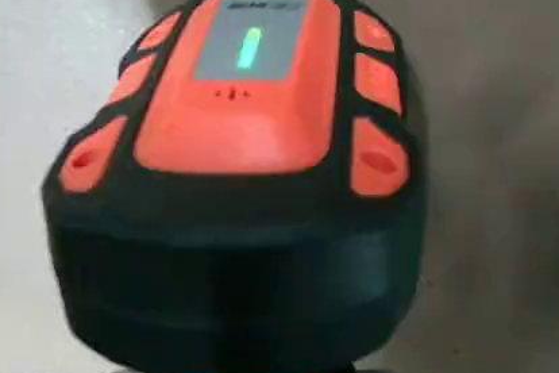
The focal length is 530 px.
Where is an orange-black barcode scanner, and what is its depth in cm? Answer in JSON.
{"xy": [235, 203], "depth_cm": 7.2}
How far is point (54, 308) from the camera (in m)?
0.248
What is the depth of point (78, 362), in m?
0.275
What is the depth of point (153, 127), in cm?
8.5
